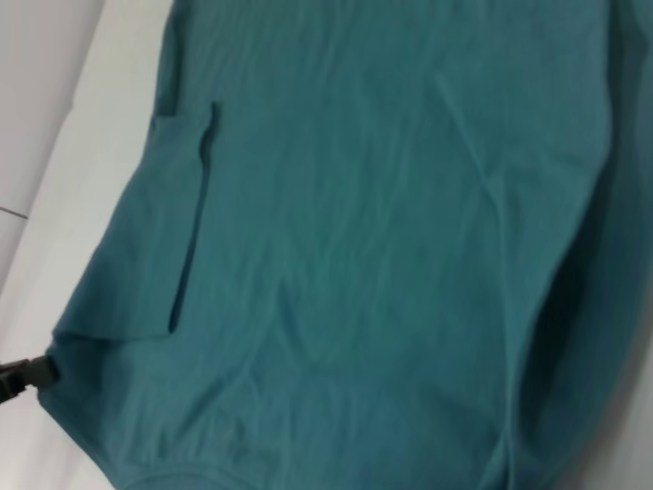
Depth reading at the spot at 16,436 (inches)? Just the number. 23.8
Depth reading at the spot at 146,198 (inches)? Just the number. 21.1
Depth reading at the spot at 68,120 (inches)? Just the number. 34.3
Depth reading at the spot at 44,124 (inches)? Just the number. 36.0
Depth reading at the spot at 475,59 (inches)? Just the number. 11.9
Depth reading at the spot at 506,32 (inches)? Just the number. 11.5
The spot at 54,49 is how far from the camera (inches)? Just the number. 36.4
